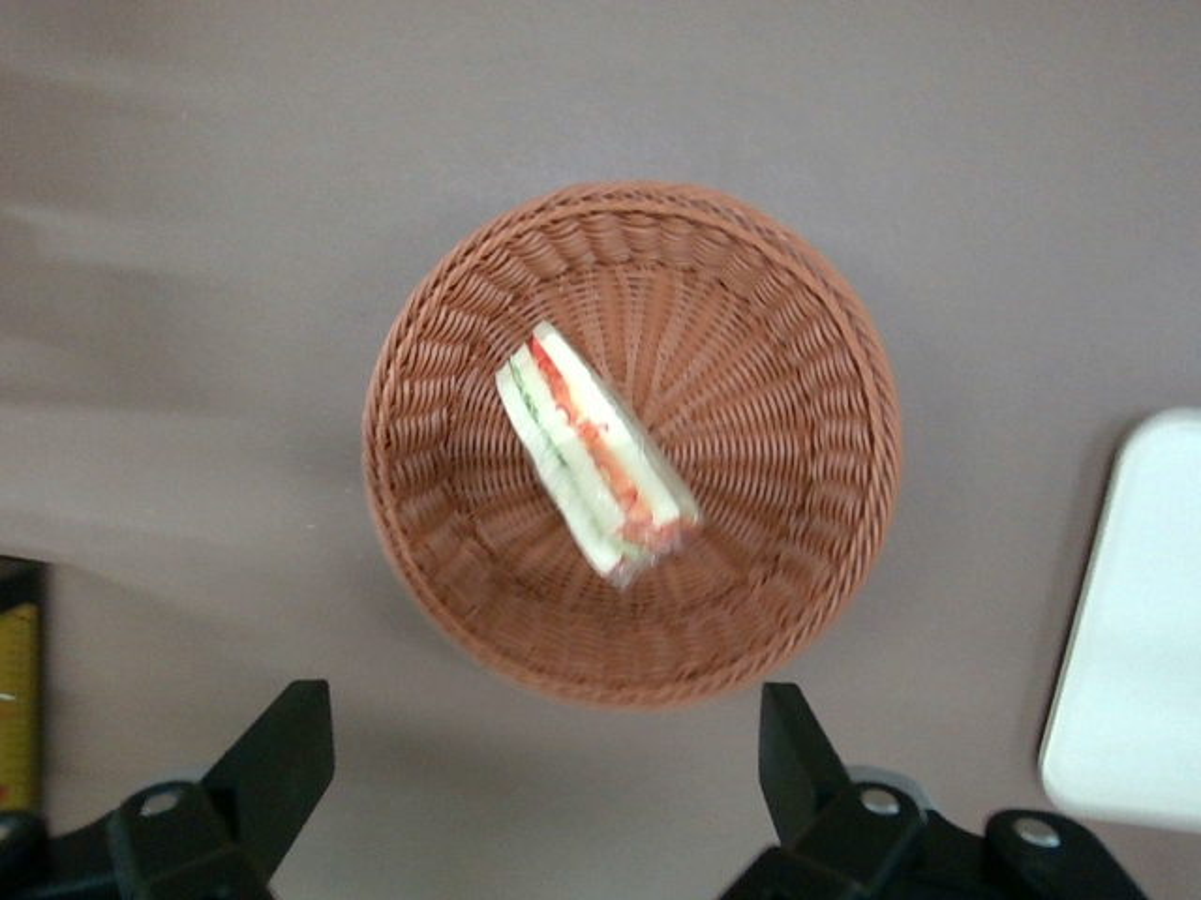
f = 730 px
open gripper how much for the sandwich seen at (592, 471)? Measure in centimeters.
Probably around 5.4cm.

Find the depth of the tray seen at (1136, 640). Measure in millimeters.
It's about 462mm away.

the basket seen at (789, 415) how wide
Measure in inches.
Roughly 11.4in.

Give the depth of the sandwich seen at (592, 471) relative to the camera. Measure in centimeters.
The camera is 34.8cm from the sandwich seen at (592, 471).

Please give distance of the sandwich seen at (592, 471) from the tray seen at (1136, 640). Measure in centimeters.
Approximately 38.1cm.

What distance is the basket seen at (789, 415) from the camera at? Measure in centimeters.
42.9cm.

